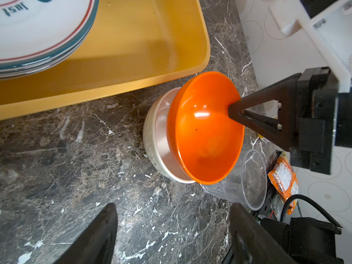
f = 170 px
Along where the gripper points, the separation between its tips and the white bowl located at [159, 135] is 9.0 centimetres.
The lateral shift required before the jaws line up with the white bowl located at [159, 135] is 1.3 centimetres to the left.
